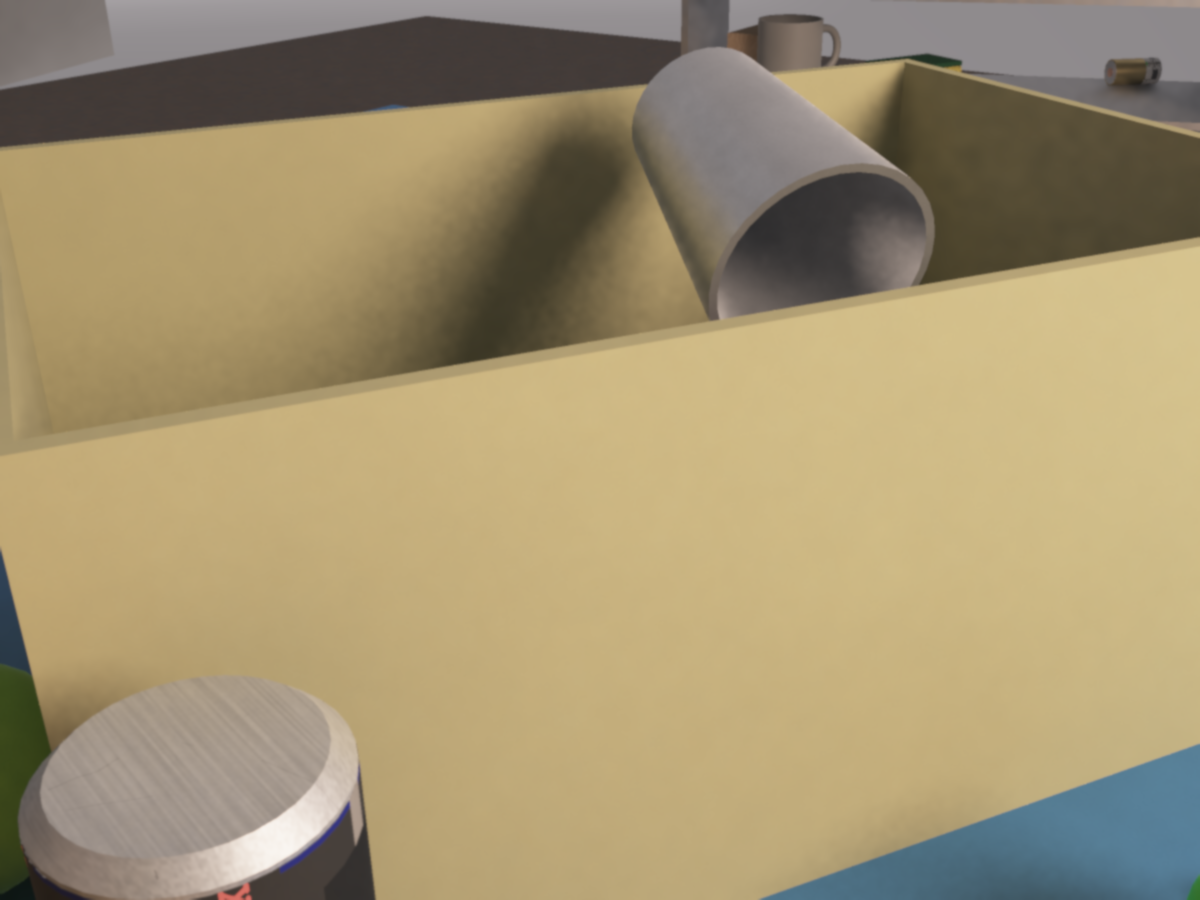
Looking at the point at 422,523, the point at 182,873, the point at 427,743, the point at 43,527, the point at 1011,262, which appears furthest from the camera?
the point at 1011,262

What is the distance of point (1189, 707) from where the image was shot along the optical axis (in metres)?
0.407

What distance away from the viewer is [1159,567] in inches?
14.68

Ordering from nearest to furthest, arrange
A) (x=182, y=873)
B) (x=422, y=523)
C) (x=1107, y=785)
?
1. (x=182, y=873)
2. (x=422, y=523)
3. (x=1107, y=785)

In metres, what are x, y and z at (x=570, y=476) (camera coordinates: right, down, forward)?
(-0.006, 0.006, 0.279)

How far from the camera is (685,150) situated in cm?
43.3

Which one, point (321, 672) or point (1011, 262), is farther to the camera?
point (1011, 262)

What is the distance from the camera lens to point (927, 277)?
0.584 metres

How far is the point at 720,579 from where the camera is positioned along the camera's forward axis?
308 millimetres

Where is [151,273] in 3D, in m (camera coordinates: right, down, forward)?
(-0.164, -0.064, 0.477)

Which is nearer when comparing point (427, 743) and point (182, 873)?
point (182, 873)

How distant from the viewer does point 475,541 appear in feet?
0.905

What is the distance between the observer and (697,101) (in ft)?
1.449

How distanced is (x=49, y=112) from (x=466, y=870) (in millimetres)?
4569

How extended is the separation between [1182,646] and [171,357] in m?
0.363

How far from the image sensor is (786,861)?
1.176 ft

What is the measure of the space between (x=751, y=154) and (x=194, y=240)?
20.9 centimetres

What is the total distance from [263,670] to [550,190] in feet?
0.996

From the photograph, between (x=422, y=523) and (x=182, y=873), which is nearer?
(x=182, y=873)

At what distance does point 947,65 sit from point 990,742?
1.436m

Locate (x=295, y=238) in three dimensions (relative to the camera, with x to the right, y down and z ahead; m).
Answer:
(-0.115, -0.080, 0.493)

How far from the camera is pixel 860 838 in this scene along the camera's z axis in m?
0.367

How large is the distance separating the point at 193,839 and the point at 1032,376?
0.224 metres
